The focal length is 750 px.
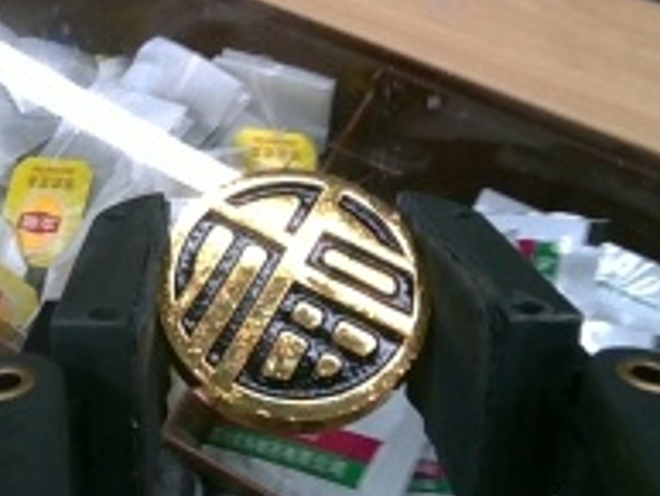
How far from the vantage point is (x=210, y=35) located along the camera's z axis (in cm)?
23.8

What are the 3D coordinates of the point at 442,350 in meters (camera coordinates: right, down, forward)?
(0.012, 0.011, 0.086)

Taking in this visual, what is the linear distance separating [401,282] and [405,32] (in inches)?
9.65

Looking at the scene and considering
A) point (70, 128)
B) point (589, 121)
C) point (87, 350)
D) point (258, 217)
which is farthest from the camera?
point (589, 121)

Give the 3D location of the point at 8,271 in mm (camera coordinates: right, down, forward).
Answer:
(-87, 7, 192)

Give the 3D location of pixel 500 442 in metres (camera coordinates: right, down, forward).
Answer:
(0.016, 0.019, 0.078)

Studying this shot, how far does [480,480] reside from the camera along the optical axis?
79 mm

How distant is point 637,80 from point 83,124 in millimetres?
222

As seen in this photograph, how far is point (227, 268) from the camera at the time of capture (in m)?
0.088

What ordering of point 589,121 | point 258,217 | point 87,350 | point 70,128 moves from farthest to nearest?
point 589,121 > point 70,128 > point 258,217 > point 87,350

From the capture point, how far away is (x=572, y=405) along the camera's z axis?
76mm

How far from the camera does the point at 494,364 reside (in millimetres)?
75

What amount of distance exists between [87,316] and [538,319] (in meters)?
0.043

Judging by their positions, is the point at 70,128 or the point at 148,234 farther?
the point at 70,128

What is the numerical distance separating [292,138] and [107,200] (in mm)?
67

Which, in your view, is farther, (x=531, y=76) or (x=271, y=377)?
(x=531, y=76)

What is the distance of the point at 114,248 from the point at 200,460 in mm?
98

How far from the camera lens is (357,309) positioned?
0.289 feet

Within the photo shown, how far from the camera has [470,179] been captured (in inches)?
9.45

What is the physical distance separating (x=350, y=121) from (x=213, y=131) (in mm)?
42

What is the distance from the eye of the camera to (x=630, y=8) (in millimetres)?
337

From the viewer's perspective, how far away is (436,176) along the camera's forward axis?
0.801ft

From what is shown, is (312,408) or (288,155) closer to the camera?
(312,408)
